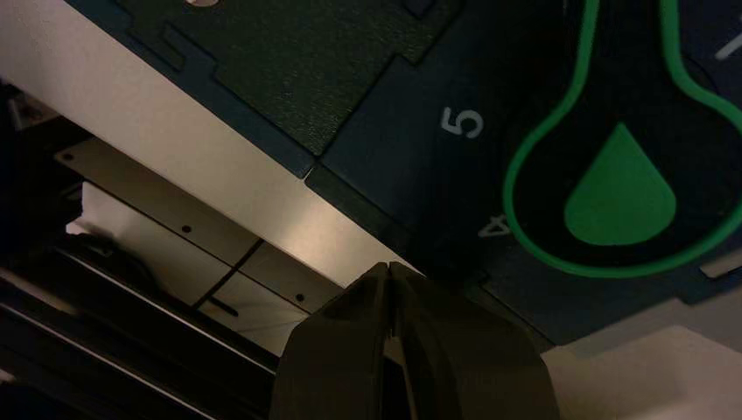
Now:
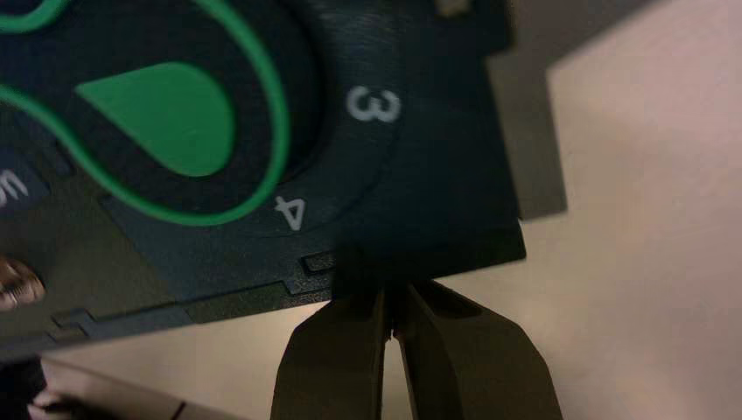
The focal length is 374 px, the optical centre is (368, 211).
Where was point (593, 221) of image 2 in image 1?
out of view
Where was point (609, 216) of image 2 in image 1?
out of view
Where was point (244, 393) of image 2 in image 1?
[358, 234]
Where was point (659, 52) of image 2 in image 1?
out of view
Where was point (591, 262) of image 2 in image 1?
out of view
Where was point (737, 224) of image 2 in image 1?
out of view
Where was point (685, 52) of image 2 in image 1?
out of view
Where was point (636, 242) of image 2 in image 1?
out of view
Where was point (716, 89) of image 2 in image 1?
out of view
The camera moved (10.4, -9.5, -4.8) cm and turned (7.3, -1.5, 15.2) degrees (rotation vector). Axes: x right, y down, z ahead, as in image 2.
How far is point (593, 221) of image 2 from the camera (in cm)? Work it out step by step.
Match in image 1: out of view, so can't triangulate
Depth ≈ 17.8 cm
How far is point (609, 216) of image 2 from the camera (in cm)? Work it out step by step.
Match in image 1: out of view, so can't triangulate
Depth ≈ 17.6 cm
